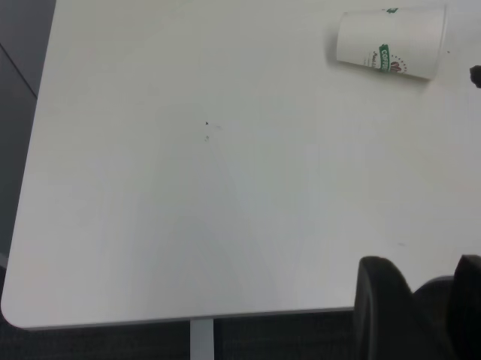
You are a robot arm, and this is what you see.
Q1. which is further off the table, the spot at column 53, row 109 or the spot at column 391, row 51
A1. The spot at column 391, row 51 is higher.

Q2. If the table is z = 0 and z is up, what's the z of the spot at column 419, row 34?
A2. Its height is 2.9 inches.

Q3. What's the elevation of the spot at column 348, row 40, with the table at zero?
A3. It's 1.5 inches up.

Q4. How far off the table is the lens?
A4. It's 18.6 inches up.

